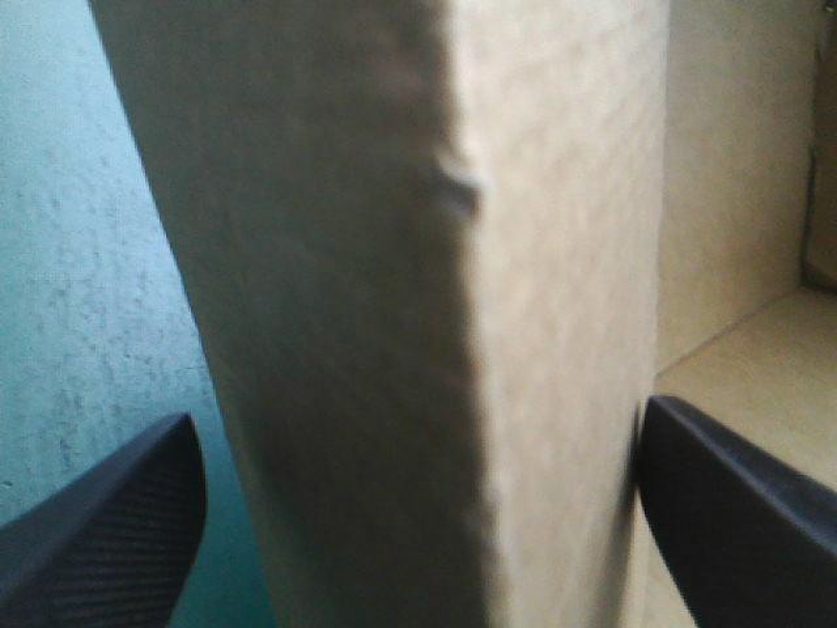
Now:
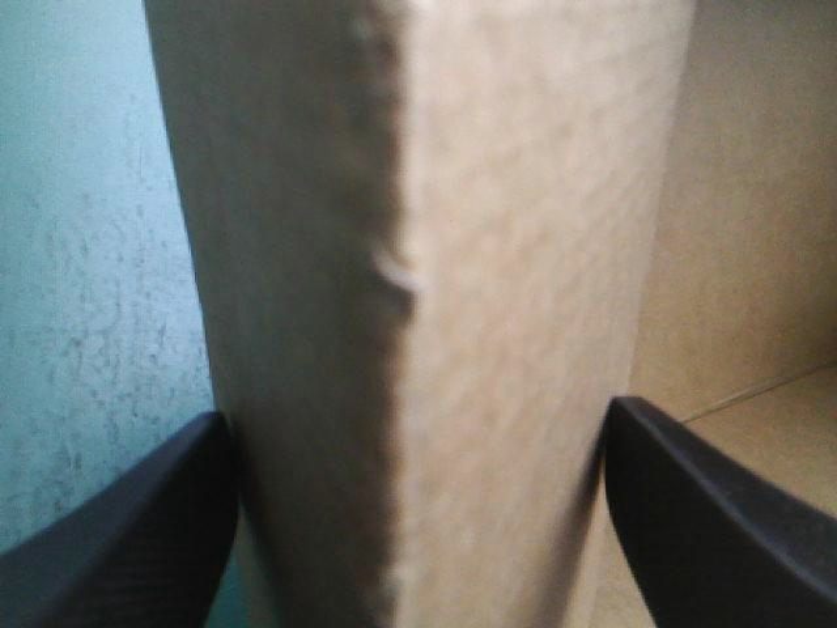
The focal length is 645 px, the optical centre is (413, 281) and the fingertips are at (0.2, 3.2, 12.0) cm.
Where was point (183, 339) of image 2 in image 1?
[165, 282]
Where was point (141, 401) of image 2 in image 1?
[132, 343]
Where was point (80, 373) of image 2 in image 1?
[69, 321]
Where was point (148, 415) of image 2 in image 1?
[140, 355]
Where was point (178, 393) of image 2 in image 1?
[167, 333]
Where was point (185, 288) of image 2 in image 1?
[159, 233]
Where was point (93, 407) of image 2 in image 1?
[86, 352]
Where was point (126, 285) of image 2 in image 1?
[101, 235]
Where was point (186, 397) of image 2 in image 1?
[175, 336]
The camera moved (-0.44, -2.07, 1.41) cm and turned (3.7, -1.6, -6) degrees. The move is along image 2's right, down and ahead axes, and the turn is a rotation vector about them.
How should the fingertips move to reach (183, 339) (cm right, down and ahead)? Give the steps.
Same point in image 1: (165, 282)
Lens distortion: small
With the camera's turn undone = (165, 282) rotated by (-3.7, 1.6, 6) degrees = (184, 299)
Parallax in y = 299 - 339 = -40 px
Pixels from centre = 299 - 281 = 18 px
Depth = (focal length * move down - pixels from centre * move ahead) / parallax = (645 * (-2.07) - 18 * 1.41) / (-40) = (-1335.15 - 25.38) / (-40) = -1360.53 / (-40) = 34.0 cm
Right of the camera = (x - centre x) * depth / focal length = (183 - 413) * 34.0 / 645 = -12.1 cm
Down from the camera = (y - centre y) * depth / focal length = (339 - 281) * 34.0 / 645 = 3.1 cm
Offset = (right, down, depth) - fingertips = (-12.1, 3.1, 34.0) - (0.2, 3.2, 12.0) = (-12.3, -0.1, 22.0) cm
Would closing now pinch that exact spot? no
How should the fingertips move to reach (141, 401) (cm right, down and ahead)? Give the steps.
Same point in image 1: (132, 343)
Lens distortion: small
With the camera's turn undone = (132, 343) rotated by (-3.7, 1.6, 6) degrees = (144, 356)
Parallax in y = 356 - 401 = -45 px
Pixels from centre = 356 - 281 = 75 px
Depth = (focal length * move down - pixels from centre * move ahead) / parallax = (645 * (-2.07) - 75 * 1.41) / (-45) = (-1335.15 - 105.75) / (-45) = -1440.9 / (-45) = 32.0 cm
Right of the camera ≈ -13.3 cm
Down from the camera ≈ 5.9 cm
Offset = (right, down, depth) - fingertips = (-13.3, 5.9, 32.0) - (0.2, 3.2, 12.0) = (-13.5, 2.7, 20.0) cm
Would closing now pinch that exact spot? no
